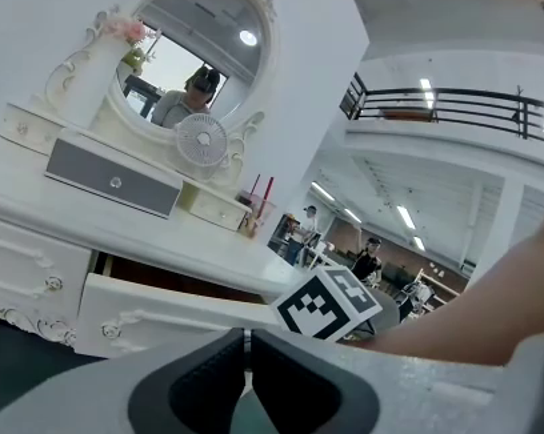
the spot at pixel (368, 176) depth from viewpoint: 158.7 inches
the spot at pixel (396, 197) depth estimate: 165.1 inches
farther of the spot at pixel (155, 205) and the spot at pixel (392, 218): the spot at pixel (392, 218)
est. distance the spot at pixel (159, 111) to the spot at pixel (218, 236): 18.5 inches
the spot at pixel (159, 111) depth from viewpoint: 22.1 inches
